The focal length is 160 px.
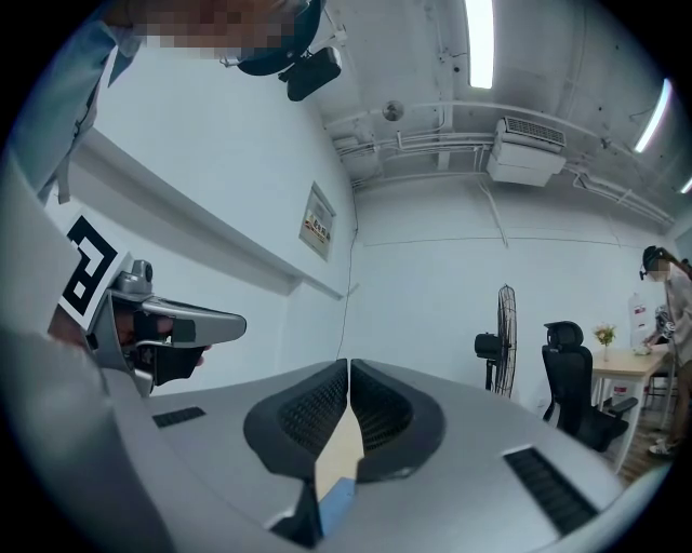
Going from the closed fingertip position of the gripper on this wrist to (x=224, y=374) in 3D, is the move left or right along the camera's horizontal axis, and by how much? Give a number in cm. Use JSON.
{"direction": "left", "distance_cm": 63.2}

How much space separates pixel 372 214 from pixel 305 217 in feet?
3.832

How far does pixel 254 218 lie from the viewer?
2.274 ft

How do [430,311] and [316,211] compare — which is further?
[430,311]

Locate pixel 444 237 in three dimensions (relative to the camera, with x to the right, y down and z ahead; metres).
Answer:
(1.071, -0.458, 1.674)

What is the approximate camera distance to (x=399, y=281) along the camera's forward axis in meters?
1.689

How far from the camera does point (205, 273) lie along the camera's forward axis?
606mm

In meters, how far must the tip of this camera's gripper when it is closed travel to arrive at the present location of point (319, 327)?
1.307

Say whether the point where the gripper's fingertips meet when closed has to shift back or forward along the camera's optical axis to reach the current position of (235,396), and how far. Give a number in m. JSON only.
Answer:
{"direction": "back", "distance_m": 0.054}

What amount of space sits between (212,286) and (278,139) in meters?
0.946

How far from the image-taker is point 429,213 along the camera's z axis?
71.77 inches

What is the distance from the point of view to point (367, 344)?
1.583m

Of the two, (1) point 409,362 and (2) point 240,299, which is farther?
(1) point 409,362

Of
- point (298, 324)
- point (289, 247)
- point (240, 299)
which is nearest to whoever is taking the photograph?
point (240, 299)

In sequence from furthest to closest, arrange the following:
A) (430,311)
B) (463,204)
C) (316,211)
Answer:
1. (463,204)
2. (430,311)
3. (316,211)

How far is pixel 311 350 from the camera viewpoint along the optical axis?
3.978 feet

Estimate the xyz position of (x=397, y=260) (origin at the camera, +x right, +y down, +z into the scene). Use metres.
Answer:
(0.521, -0.184, 1.768)

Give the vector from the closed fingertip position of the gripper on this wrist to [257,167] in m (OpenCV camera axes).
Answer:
(-0.473, -0.621, 0.578)

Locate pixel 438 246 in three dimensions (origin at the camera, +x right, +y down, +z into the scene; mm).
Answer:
(975, -340, 1666)

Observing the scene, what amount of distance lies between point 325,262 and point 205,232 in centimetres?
90.5

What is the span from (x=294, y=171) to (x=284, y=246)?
55.6cm

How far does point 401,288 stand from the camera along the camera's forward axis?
1.656m

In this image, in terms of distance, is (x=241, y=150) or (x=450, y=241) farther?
(x=450, y=241)

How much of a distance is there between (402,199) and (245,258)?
198.3 centimetres

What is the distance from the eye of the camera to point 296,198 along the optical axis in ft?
3.295

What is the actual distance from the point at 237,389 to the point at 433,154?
268.6cm

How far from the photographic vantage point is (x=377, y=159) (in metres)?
1.754
